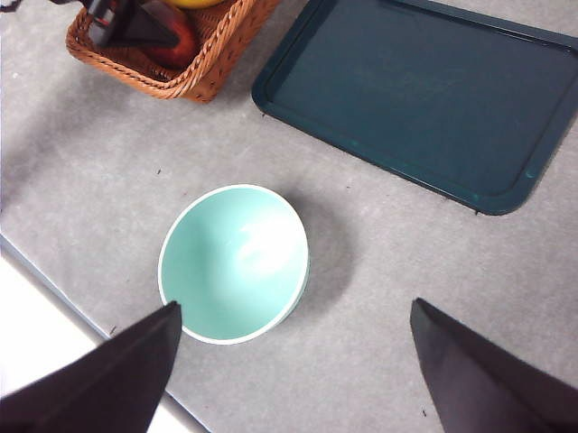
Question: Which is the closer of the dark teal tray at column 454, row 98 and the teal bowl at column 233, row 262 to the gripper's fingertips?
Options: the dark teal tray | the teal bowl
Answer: the teal bowl

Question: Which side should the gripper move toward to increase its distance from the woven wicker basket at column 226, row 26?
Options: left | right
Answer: right

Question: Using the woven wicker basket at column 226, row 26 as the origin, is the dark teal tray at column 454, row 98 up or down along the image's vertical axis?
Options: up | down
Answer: down

